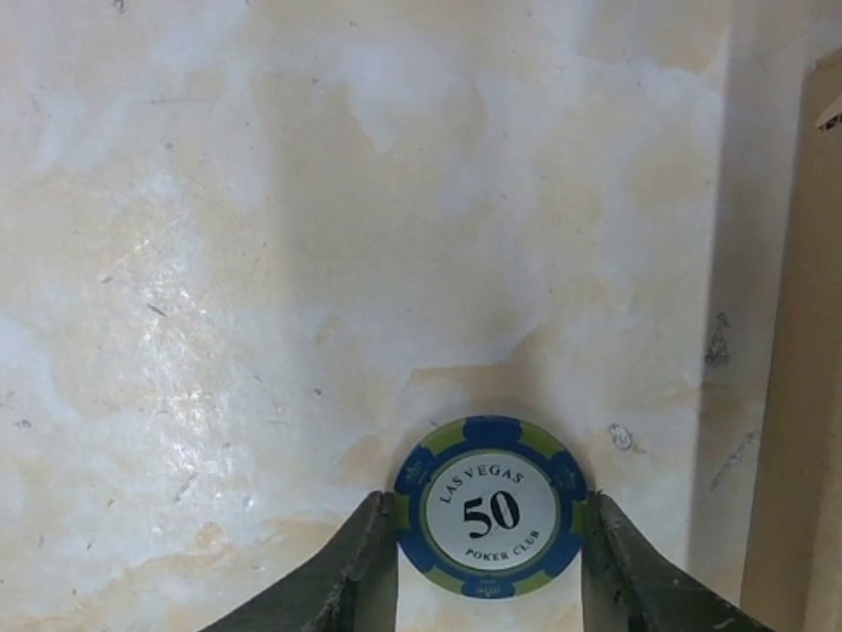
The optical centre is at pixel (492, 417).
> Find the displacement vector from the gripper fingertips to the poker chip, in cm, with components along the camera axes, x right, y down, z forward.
(0.0, -0.6, -0.1)
